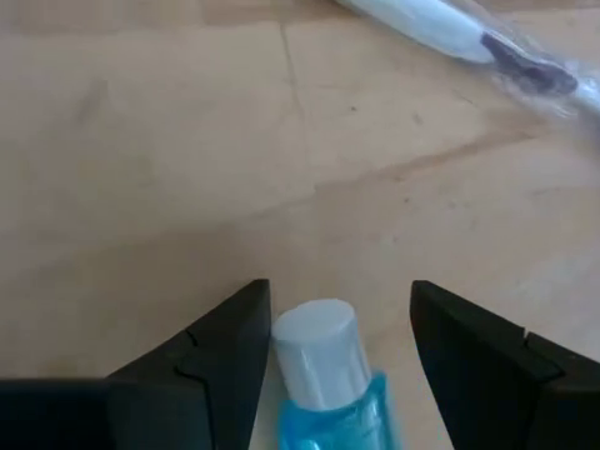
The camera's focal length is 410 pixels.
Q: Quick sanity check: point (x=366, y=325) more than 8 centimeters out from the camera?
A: yes
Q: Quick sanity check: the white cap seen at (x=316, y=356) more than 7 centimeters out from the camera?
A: yes
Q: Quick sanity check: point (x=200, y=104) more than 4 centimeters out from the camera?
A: yes
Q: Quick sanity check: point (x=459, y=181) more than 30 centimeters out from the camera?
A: no
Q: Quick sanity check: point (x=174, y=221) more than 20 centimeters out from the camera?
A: no
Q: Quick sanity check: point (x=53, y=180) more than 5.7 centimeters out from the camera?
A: yes
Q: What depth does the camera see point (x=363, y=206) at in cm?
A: 11
